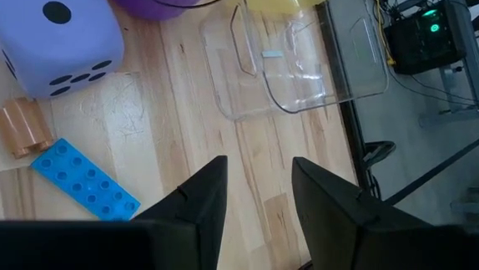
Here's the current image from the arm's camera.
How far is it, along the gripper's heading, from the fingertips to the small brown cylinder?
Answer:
~10.1 centimeters
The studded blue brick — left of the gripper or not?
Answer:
yes
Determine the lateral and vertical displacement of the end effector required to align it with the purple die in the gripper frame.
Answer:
left: 14.1 centimeters, then up: 5.1 centimeters
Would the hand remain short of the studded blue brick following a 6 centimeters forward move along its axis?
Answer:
yes
